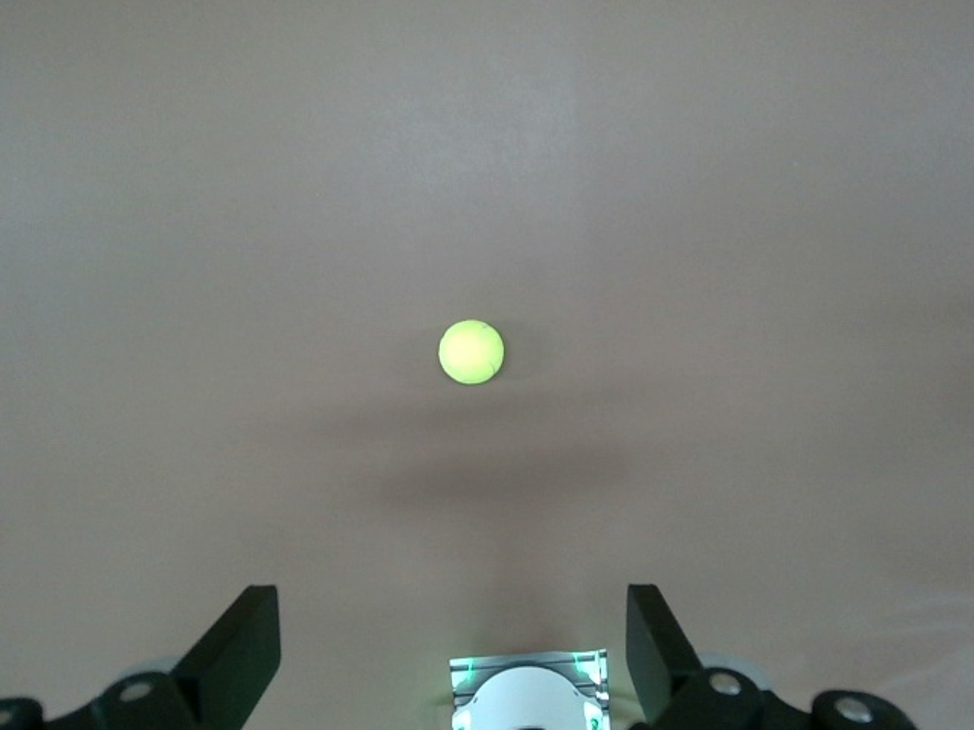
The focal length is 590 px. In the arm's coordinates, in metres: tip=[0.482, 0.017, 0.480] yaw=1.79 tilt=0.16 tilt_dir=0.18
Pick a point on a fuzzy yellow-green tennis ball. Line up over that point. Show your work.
Fuzzy yellow-green tennis ball: at (472, 345)
Going straight down, the gripper lands at: (483, 324)
Gap right in the picture ≈ -0.011 m
Gap up in the picture ≈ -0.019 m
Picture right, in the arm's axes = (cos(yaw), sin(yaw)) = (cos(1.79), sin(1.79)) = (-0.217, 0.976)
Picture up, in the arm's axes = (-sin(yaw), cos(yaw)) = (-0.976, -0.217)
Move = gap right × picture right + gap up × picture up = -0.011 × (-0.217, 0.976) + (-0.019) × (-0.976, -0.217) = (0.021, -0.007) m
New position = tip + move = (0.482, 0.017) + (0.021, -0.007) = (0.503, 0.010) m
Length of the move = √(0.021² + (-0.007)²) = 0.022 m
Lined up already (within 0.02 m)? 0.022 ≥ 0.02, so no
